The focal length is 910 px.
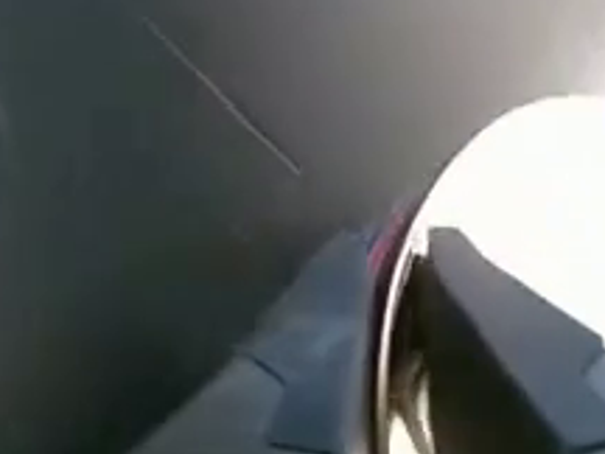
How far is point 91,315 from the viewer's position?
0.379 ft

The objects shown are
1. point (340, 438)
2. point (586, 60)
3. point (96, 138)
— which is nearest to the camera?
point (340, 438)

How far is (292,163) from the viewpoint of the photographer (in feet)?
0.44

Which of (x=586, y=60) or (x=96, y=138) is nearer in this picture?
(x=96, y=138)

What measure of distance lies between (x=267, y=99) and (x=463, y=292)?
56 mm

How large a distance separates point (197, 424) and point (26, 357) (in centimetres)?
5.3

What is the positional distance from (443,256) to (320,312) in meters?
0.02

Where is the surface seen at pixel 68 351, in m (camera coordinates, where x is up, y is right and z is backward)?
(-0.015, -0.028, -0.114)

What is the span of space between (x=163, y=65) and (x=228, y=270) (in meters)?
0.03

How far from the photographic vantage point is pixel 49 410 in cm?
11.1

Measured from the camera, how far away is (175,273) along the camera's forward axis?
122 mm

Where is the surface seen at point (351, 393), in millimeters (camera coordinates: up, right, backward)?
(-12, 4, -69)

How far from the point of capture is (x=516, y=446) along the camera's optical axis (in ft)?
0.23

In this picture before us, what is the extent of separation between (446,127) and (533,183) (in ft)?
0.10

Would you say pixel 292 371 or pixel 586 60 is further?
pixel 586 60

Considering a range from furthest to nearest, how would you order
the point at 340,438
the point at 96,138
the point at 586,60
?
the point at 586,60 > the point at 96,138 > the point at 340,438

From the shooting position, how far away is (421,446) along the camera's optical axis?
0.10 m

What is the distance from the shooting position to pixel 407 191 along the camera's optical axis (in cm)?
14.2

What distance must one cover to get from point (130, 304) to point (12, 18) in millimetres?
40

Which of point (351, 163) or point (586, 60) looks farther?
point (586, 60)

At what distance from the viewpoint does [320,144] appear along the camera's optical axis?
0.14 meters

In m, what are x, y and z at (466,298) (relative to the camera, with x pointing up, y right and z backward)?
(-0.006, 0.015, -0.086)

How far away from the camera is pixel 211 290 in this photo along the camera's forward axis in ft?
0.41
